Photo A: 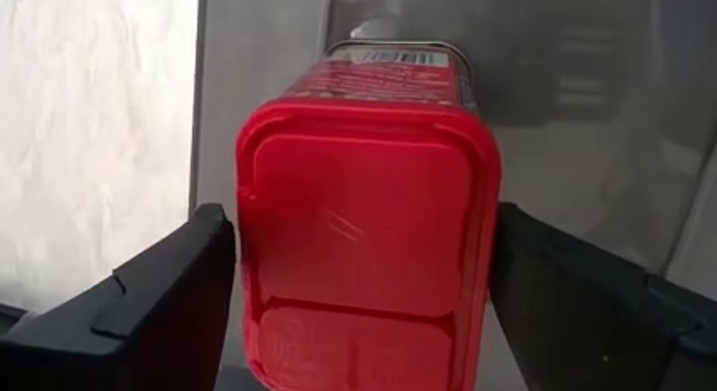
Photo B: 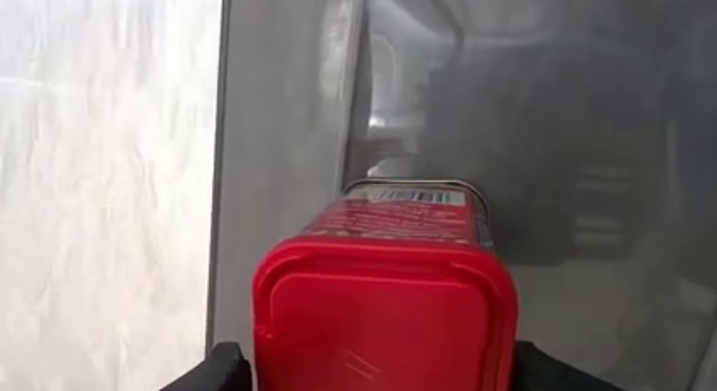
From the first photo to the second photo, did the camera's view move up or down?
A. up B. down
A
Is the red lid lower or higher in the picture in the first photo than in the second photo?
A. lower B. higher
B
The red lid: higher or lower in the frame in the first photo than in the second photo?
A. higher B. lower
A
